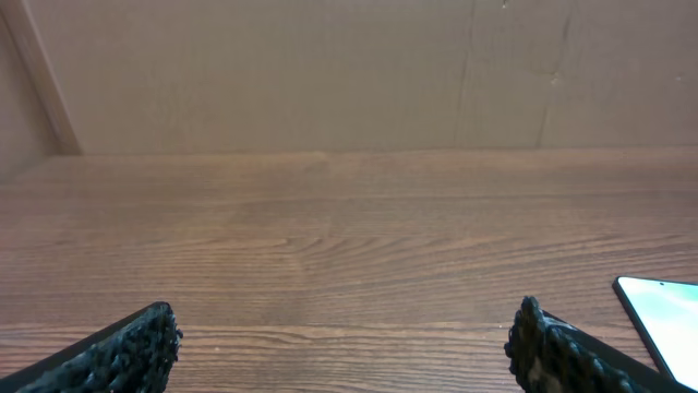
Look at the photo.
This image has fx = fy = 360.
**distance camera the point at (x=180, y=371)**
0.266 metres.

**Which object, the point at (x=572, y=225) or the point at (x=664, y=140), has more distance to the camera?**
The point at (x=664, y=140).

**Estimate depth: the point at (x=71, y=118).**
0.592 metres.

**ok so the point at (x=141, y=271) and the point at (x=190, y=356), which one is further away from the camera in this shot**
The point at (x=141, y=271).

**What is the distance between the camera and the point at (x=477, y=273)?**
0.349 metres.

**What distance is there between the point at (x=664, y=140) and the point at (x=190, y=356)?**
0.767 metres.

**Say how far the point at (x=180, y=371) is from the point at (x=71, y=118).**
0.542 metres.

**Determine the distance from the point at (x=477, y=273) to the point at (x=572, y=225).**
0.156 metres.

